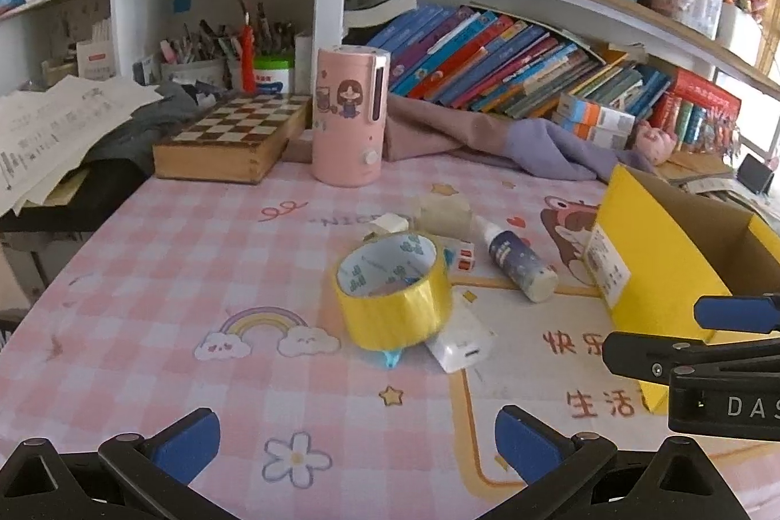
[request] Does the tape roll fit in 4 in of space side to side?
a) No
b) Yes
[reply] b)
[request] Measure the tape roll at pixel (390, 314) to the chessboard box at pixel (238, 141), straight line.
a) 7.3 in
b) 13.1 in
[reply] b)
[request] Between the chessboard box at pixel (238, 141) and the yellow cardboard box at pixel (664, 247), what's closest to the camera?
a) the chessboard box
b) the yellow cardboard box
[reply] b)
